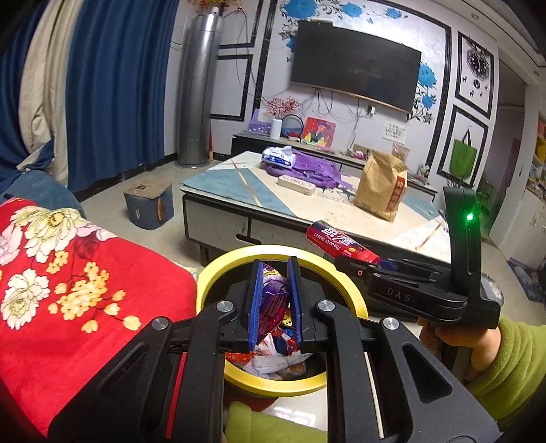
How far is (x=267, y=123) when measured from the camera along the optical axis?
6.705 feet

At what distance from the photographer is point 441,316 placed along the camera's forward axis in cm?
9.9

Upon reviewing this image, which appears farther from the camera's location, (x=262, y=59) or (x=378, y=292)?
(x=262, y=59)

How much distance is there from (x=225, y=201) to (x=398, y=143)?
73.98 inches

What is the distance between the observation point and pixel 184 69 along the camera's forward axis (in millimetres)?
1696

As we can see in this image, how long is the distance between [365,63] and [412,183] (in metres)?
1.21

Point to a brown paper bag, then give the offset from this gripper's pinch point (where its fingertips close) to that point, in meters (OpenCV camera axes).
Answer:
(380,186), offset (0.409, -0.153, 0.591)

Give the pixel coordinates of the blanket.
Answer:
(68, 273)

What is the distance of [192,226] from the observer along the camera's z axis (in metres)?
0.86

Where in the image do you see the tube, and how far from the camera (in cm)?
(338,240), 23.1 cm

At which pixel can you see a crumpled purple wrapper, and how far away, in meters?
(271, 301), 0.099 meters

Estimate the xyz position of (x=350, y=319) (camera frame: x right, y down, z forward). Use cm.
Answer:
(2.7, 3.7, 6.5)

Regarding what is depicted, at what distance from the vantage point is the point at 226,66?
1900 mm

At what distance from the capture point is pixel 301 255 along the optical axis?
1.288 feet

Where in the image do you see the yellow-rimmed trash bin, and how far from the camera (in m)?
[344, 285], 0.338 m

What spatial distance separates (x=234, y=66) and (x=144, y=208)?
73.09 inches

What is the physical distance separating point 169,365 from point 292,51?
2.40 m

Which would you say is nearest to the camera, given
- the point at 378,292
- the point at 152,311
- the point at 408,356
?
the point at 408,356

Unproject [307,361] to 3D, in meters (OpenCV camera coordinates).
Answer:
(0.078, 0.324, 0.387)

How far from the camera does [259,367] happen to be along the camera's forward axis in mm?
336

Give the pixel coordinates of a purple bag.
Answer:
[306, 168]

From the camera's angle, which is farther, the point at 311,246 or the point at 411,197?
the point at 411,197

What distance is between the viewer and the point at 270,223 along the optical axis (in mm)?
733
